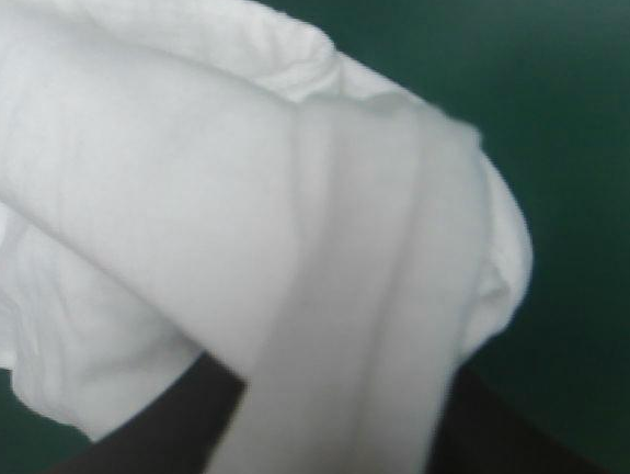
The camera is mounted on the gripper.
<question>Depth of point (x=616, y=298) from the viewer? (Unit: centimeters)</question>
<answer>Approximately 10.2 cm</answer>
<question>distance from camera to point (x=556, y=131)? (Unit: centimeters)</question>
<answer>Approximately 9.8 cm</answer>
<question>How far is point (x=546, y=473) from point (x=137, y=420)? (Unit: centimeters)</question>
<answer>Approximately 5.4 cm</answer>
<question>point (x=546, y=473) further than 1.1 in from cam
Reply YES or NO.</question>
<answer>YES</answer>
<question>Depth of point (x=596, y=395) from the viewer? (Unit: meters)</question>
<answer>Approximately 0.108 m</answer>
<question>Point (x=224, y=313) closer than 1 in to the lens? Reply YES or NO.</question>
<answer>NO</answer>
